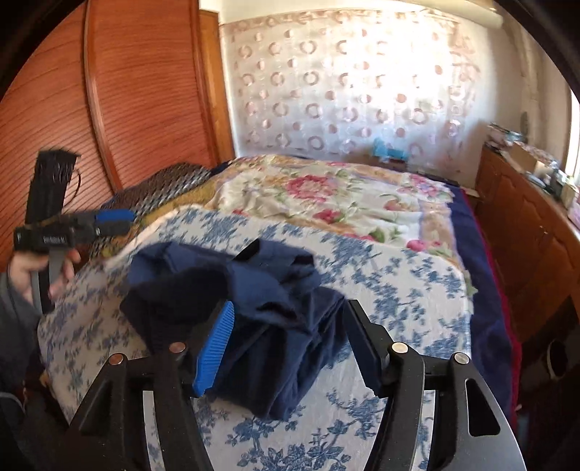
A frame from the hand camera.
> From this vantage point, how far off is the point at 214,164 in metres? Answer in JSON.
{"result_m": 1.30}
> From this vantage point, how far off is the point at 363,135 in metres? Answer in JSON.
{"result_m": 1.65}
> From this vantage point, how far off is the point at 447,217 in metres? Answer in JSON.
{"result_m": 0.79}
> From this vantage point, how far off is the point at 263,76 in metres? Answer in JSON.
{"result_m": 1.58}
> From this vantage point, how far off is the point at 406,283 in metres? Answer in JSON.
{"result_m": 0.23}
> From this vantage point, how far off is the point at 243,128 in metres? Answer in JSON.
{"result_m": 1.98}
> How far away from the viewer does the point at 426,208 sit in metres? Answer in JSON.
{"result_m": 0.85}
